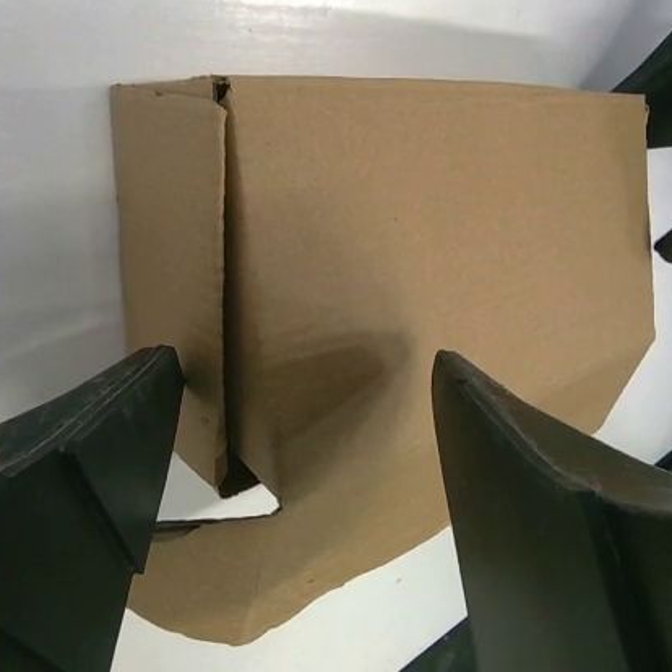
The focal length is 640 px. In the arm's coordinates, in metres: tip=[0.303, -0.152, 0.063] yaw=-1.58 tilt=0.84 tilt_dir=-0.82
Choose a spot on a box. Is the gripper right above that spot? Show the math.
Box: at (325, 232)
Spot straight below the gripper: (298, 353)
Error right in the picture: about 0.007 m
Error up in the picture: about 0.028 m
Picture right, in the arm's axes = (cos(yaw), sin(yaw)) = (cos(-1.58), sin(-1.58)) = (-0.009, -1.000)
Picture up, in the arm's axes = (-sin(yaw), cos(yaw)) = (1.000, -0.009)
Move = error right * picture right + error up * picture up = 0.007 * (-0.009, -1.000) + 0.028 * (1.000, -0.009) = (0.028, -0.007) m
New position = tip + move = (0.303, -0.152) + (0.028, -0.007) = (0.331, -0.159) m
Length of the move = sqrt(0.028^2 + (-0.007)^2) = 0.029 m
Lined up (within 0.02 m)? 0.029 >= 0.02, so no
